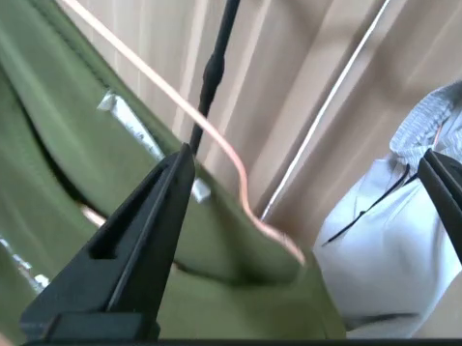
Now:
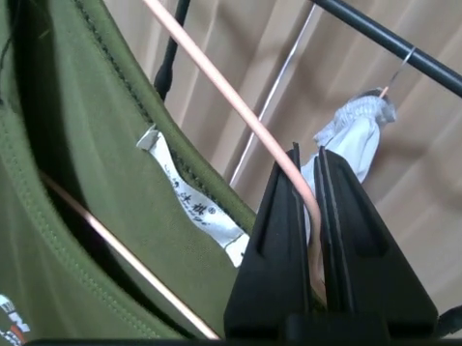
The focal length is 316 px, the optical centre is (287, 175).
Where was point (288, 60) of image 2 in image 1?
[362, 44]
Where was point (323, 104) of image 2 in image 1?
[398, 97]
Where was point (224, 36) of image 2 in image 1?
[283, 15]
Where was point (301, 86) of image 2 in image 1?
[373, 75]
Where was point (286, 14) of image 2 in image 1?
out of view
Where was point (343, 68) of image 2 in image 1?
[432, 54]
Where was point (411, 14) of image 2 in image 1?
out of view
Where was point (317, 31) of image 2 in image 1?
[401, 7]
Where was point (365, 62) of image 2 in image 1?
out of view
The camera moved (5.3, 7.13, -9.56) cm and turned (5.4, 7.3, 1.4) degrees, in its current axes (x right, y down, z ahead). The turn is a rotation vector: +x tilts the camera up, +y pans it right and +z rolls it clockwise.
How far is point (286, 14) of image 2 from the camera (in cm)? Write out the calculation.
Match in image 1: out of view, so can't triangulate
Depth ≈ 66.7 cm
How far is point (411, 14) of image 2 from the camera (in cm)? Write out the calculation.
Match in image 1: out of view, so can't triangulate
Depth ≈ 57.6 cm
